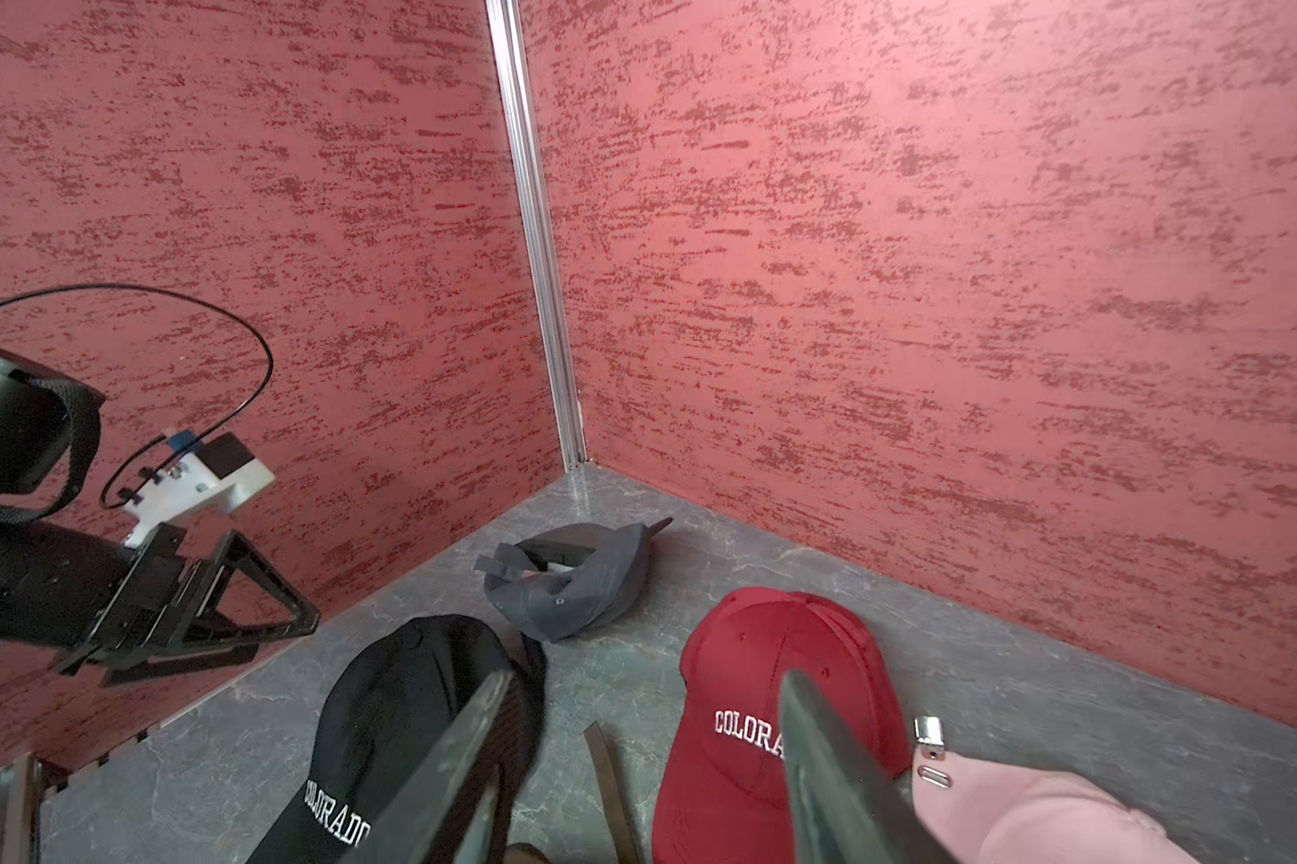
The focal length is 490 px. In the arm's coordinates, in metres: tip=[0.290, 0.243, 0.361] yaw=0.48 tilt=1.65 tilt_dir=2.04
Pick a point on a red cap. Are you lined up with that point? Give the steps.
Red cap: at (767, 633)
Where the gripper would land, going straight down: below the image
Gap right in the image: about 0.076 m
Gap up in the image: about 0.243 m
Image right, in the arm's axes = (cos(yaw), sin(yaw)) = (cos(0.48), sin(0.48)) = (0.887, 0.462)
Image up, in the arm's axes = (-sin(yaw), cos(yaw)) = (-0.462, 0.887)
Move = gap right * image right + gap up * image up = 0.076 * (0.887, 0.462) + 0.243 * (-0.462, 0.887) = (-0.045, 0.251) m
Target = tip + move = (0.290, 0.243) + (-0.045, 0.251) = (0.245, 0.494) m
Distance to move = sqrt((-0.045)^2 + 0.251^2) = 0.255 m
Lined up (within 0.02 m)? 0.255 >= 0.02, so no
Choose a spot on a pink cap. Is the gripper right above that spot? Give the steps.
Pink cap: at (1009, 817)
Where the gripper would land, going straight down: below the image
Gap right in the image: about 0.199 m
Gap up in the image: about 0.129 m
Image right, in the arm's axes = (cos(yaw), sin(yaw)) = (cos(0.48), sin(0.48)) = (0.887, 0.462)
Image up, in the arm's axes = (-sin(yaw), cos(yaw)) = (-0.462, 0.887)
Move = gap right * image right + gap up * image up = 0.199 * (0.887, 0.462) + 0.129 * (-0.462, 0.887) = (0.117, 0.206) m
Target = tip + move = (0.290, 0.243) + (0.117, 0.206) = (0.407, 0.449) m
Distance to move = sqrt(0.117^2 + 0.206^2) = 0.237 m
Lined up (within 0.02 m)? 0.237 >= 0.02, so no
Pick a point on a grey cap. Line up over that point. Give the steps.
Grey cap: at (550, 603)
Where the gripper would land, going straight down: below the image
Gap right in the image: about -0.118 m
Gap up in the image: about 0.307 m
Image right, in the arm's axes = (cos(yaw), sin(yaw)) = (cos(0.48), sin(0.48)) = (0.887, 0.462)
Image up, in the arm's axes = (-sin(yaw), cos(yaw)) = (-0.462, 0.887)
Move = gap right * image right + gap up * image up = -0.118 * (0.887, 0.462) + 0.307 * (-0.462, 0.887) = (-0.246, 0.218) m
Target = tip + move = (0.290, 0.243) + (-0.246, 0.218) = (0.044, 0.461) m
Distance to move = sqrt((-0.246)^2 + 0.218^2) = 0.329 m
Lined up before the move (within 0.02 m)? 0.329 >= 0.02, so no
